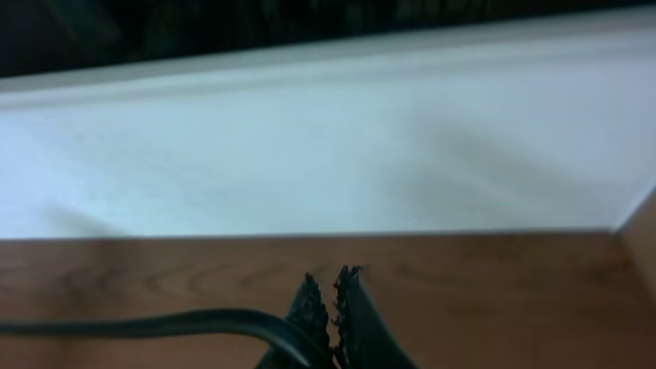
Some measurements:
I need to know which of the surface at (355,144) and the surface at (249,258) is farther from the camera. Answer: the surface at (249,258)
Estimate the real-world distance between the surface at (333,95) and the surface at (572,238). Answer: 52.8 centimeters
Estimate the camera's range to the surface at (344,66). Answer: 42.7 centimeters
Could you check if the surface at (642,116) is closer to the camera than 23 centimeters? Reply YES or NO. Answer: NO
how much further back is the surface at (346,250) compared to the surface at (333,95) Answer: 23.0 centimeters
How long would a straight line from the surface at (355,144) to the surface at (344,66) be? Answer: 12.2 centimeters
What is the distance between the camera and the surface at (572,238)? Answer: 63.3 centimeters
